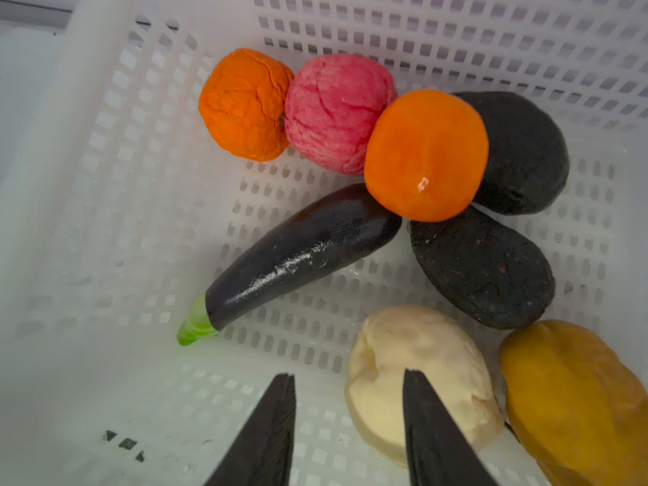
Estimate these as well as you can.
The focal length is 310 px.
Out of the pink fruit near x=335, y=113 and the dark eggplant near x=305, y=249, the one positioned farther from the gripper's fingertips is the pink fruit.
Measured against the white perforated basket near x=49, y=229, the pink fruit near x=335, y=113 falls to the right in the image.
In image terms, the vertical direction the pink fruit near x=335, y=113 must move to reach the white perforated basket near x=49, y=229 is down.
